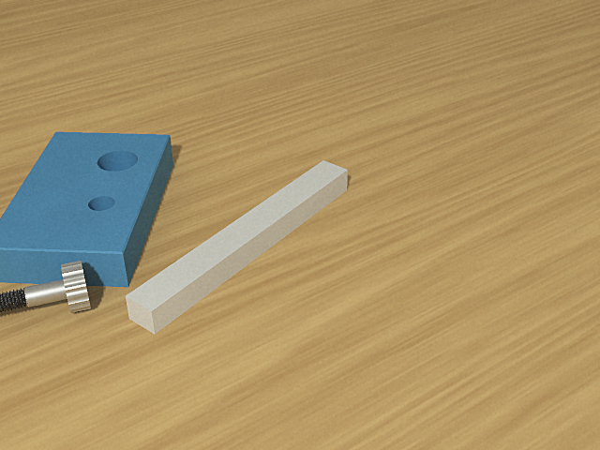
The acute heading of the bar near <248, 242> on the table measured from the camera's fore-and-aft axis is 38°.
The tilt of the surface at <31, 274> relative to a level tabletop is 90°.
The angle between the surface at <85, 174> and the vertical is 90°.
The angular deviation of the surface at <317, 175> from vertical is 90°.
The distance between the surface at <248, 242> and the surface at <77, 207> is 2 in.
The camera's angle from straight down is 54°.
